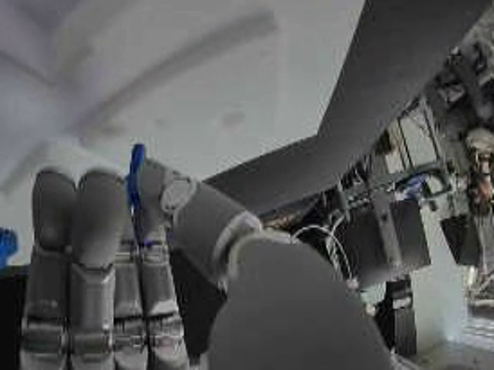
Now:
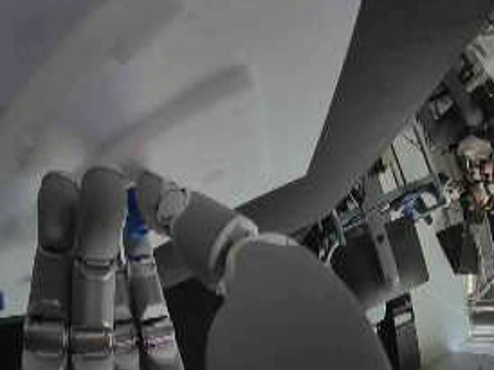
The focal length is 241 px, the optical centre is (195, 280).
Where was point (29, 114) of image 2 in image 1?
[82, 28]
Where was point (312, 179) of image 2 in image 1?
[322, 142]
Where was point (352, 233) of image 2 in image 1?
[356, 211]
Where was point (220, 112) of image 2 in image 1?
[248, 54]
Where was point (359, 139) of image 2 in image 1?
[369, 105]
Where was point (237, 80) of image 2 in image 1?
[267, 24]
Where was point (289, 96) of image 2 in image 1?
[309, 48]
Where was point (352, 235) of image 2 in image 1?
[356, 213]
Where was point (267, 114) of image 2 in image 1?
[288, 63]
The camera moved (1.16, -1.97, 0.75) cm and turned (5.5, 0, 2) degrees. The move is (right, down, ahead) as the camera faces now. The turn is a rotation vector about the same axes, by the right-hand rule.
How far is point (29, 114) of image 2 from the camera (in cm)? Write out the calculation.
Match in image 1: (82, 28)
Lens distortion: too large to triangulate
Estimated depth ≈ 6.0 cm
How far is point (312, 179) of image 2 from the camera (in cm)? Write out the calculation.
Match in image 1: (322, 142)
Lens distortion: too large to triangulate
Estimated depth ≈ 25.1 cm
